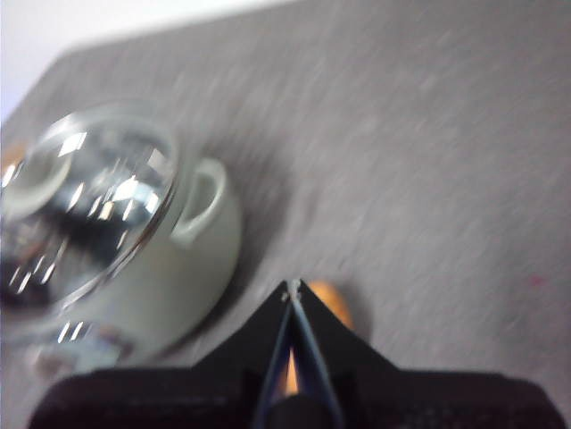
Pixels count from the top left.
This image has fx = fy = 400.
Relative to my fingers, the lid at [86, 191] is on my left.
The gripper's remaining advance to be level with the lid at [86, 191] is 26.5 cm.
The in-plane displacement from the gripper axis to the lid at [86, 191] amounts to 20.3 cm to the left and 5.2 cm down.
